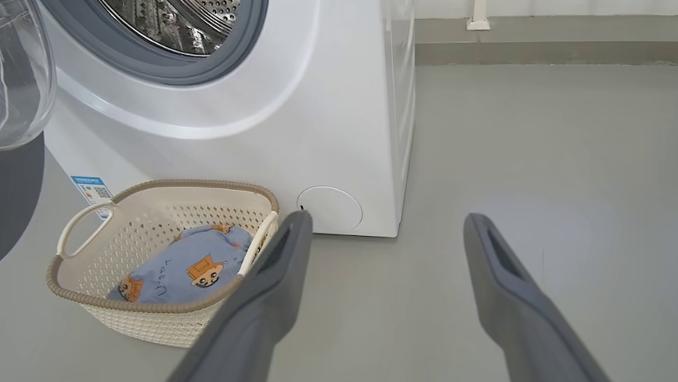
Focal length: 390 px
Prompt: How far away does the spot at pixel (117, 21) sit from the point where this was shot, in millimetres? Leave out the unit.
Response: 551

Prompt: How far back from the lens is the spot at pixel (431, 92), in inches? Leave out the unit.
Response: 40.3

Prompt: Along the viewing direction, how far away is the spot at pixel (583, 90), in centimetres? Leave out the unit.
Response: 92.9

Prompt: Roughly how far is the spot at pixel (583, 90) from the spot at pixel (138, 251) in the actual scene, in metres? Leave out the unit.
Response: 1.046

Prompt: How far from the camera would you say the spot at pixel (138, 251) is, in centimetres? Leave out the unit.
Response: 65.0

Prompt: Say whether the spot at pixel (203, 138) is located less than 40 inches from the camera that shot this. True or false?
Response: true

